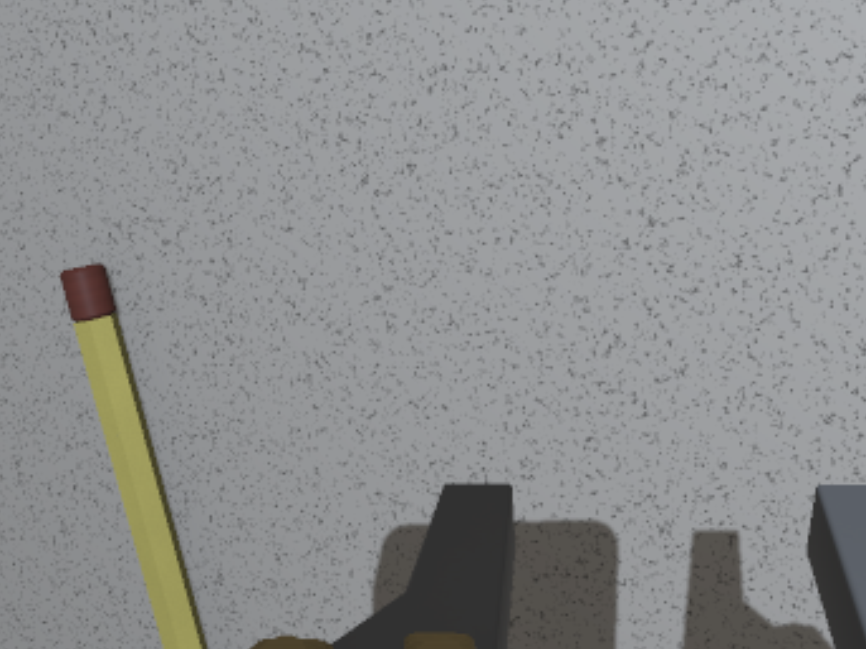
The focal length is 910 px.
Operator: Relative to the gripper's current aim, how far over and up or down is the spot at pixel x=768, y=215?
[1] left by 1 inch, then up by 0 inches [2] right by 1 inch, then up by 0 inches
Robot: 2
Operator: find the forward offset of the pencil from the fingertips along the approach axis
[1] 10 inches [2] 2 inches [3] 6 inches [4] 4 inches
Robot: 4
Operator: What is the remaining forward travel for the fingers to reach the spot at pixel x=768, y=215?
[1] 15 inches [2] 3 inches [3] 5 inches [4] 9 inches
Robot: 2
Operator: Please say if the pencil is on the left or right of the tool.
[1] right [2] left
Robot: 2
